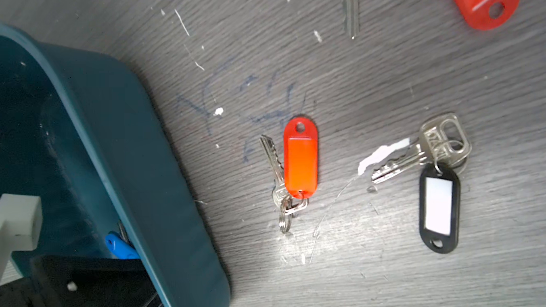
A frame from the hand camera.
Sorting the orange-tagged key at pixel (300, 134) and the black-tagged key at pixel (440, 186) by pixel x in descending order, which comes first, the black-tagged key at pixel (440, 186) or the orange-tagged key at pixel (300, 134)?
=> the black-tagged key
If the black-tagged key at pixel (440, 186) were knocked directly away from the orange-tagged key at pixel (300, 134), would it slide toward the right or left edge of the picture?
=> right
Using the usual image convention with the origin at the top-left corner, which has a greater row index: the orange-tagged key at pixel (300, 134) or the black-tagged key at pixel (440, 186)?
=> the black-tagged key
